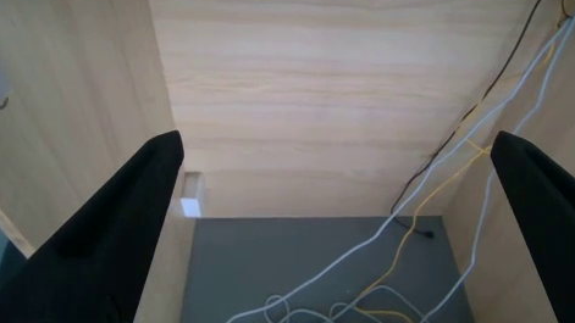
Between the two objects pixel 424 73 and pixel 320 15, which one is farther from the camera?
pixel 424 73

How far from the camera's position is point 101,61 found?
47.1 cm

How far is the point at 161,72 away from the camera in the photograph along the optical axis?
708mm

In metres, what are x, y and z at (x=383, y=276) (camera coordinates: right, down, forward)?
(0.246, 0.296, 1.023)

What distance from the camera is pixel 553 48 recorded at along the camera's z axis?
0.692m

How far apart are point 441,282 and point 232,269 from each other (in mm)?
533

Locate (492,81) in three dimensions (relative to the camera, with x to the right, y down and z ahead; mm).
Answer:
(407, -159, 785)

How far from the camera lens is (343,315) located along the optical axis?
96.8 centimetres

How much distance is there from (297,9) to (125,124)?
32.3 centimetres

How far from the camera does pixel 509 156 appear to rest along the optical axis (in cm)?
11.6

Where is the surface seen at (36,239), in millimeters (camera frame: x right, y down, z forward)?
(-208, 65, 347)

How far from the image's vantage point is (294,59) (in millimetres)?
728

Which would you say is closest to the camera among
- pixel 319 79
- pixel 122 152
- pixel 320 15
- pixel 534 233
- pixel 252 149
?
pixel 534 233

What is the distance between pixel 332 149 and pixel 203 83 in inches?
12.73

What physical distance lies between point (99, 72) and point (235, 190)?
567mm

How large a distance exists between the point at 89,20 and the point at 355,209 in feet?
2.682

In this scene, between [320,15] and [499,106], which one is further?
[499,106]

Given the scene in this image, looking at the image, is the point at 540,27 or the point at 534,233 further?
the point at 540,27

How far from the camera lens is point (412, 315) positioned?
974 millimetres

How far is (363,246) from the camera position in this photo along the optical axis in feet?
3.498

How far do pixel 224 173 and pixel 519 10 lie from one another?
67.5 cm

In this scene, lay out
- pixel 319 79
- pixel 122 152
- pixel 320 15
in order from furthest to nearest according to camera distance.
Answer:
pixel 319 79, pixel 320 15, pixel 122 152

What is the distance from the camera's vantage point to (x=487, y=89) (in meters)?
0.799
